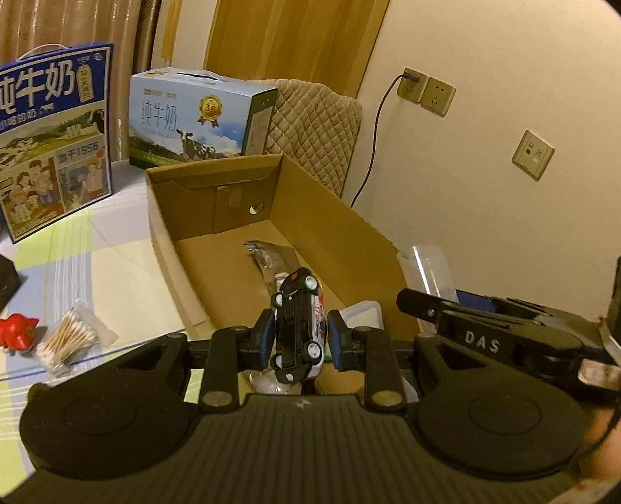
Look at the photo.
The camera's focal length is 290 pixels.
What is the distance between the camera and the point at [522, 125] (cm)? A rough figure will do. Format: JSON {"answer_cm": 49}
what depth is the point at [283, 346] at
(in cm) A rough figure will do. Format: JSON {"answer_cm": 14}
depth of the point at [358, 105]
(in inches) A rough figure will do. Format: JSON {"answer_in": 32}
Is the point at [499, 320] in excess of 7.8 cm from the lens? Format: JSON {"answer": true}
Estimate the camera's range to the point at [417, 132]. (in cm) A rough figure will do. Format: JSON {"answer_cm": 73}
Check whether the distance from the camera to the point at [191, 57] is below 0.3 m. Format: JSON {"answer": false}
